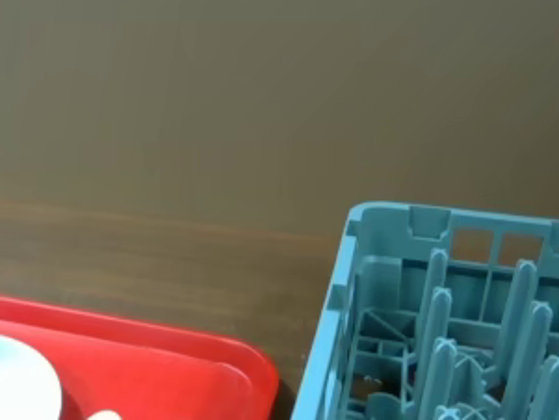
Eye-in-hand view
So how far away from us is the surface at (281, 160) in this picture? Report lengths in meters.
Roughly 0.610 meters from the viewpoint.

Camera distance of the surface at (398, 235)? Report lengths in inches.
Looks like 17.2 inches.

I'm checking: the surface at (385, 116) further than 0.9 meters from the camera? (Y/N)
N

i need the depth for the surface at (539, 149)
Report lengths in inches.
Close to 22.2 inches.

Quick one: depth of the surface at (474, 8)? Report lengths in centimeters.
It's roughly 53.2 centimeters from the lens.

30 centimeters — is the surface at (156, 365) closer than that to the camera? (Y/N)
N

